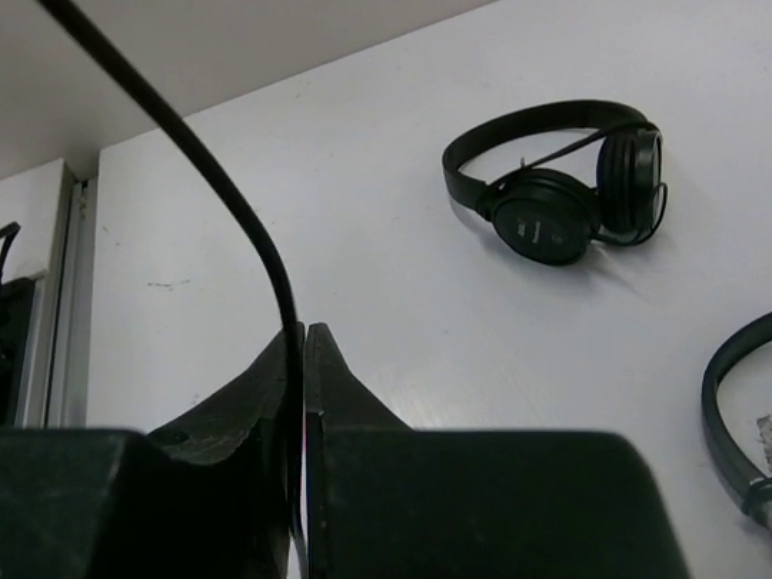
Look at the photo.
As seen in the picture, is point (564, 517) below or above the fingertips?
Below.
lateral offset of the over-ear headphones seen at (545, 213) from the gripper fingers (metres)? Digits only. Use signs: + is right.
0.144
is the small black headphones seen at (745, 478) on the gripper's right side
Yes.
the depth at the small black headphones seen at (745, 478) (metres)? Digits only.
0.255
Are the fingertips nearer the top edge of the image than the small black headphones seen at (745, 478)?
Yes.
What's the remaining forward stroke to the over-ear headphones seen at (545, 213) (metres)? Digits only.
0.174
